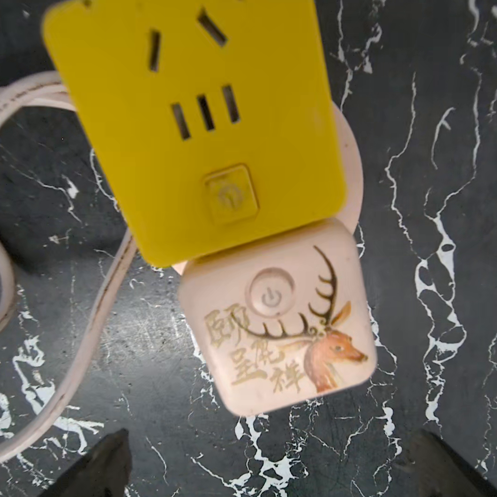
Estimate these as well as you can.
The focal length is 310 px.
> gripper cam: up or down to line up with the yellow cube adapter?
up
> gripper cam: up or down to line up with the pink deer-print socket cube?
up
> how far in front of the tool tip is the pink deer-print socket cube, along the approach
about 18 millimeters
> How much more must the gripper move forward for its fingers to be level with the yellow cube adapter?
about 19 millimeters
> How far left or right of the fingertips is the pink deer-print socket cube?
1 millimeter right
> Looking at the gripper, is the yellow cube adapter off to its left or its right?
left
